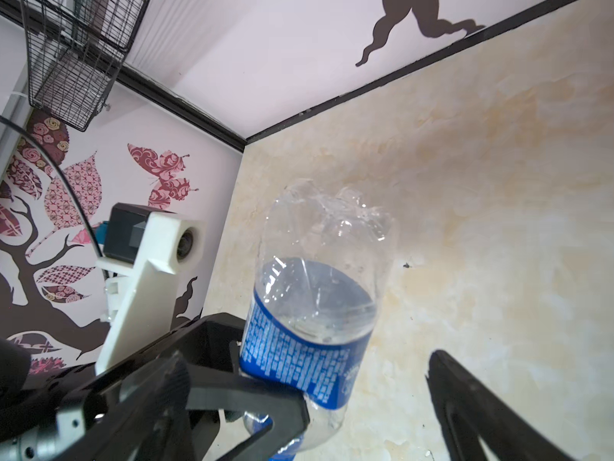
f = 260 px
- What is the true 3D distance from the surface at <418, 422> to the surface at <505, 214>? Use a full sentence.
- Taking depth into account, the surface at <418, 422> and the surface at <505, 214> are 226 mm apart.
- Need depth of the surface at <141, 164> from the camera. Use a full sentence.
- The distance from the camera to the surface at <141, 164> is 644 mm.
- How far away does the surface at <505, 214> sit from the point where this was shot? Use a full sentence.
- From the lens, the surface at <505, 214> is about 272 mm away.
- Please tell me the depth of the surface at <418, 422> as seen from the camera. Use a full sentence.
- The range from the camera to the surface at <418, 422> is 284 mm.
